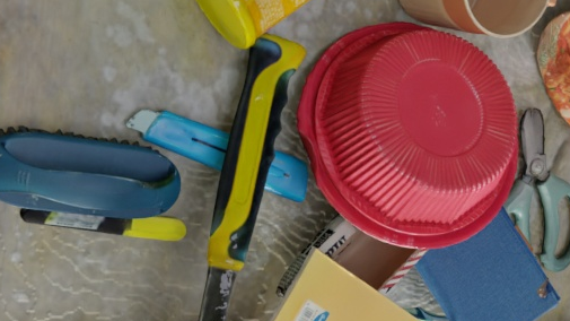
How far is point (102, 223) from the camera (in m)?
0.768
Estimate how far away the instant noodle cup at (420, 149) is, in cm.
81.6
